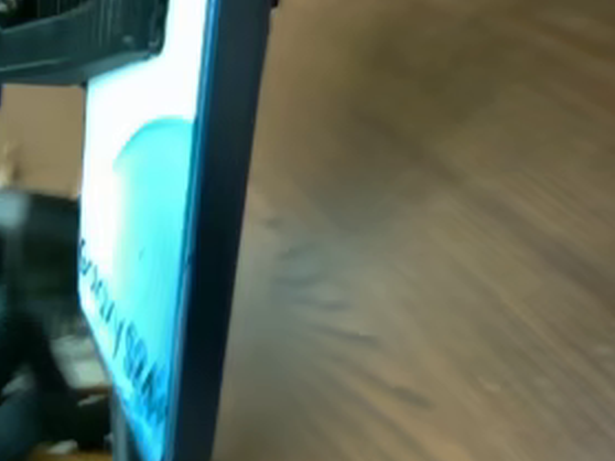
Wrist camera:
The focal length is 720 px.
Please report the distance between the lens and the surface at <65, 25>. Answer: about 11.9 centimetres
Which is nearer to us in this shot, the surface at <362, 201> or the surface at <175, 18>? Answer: the surface at <175, 18>
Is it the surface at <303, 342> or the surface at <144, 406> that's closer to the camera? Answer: the surface at <144, 406>
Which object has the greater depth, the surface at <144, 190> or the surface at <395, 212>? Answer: the surface at <395, 212>
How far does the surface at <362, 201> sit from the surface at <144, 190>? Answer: about 28.7 centimetres
